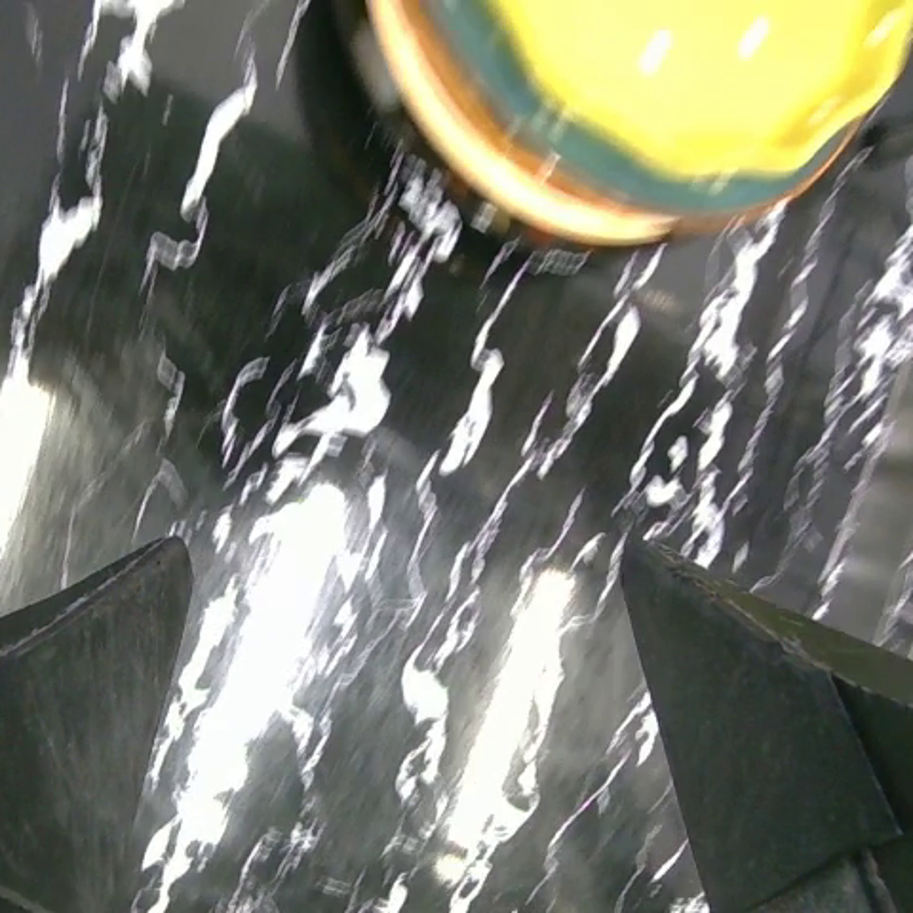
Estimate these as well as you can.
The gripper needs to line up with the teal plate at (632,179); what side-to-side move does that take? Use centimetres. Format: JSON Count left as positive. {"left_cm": -7}
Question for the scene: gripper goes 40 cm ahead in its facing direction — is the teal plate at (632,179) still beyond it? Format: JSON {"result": false}
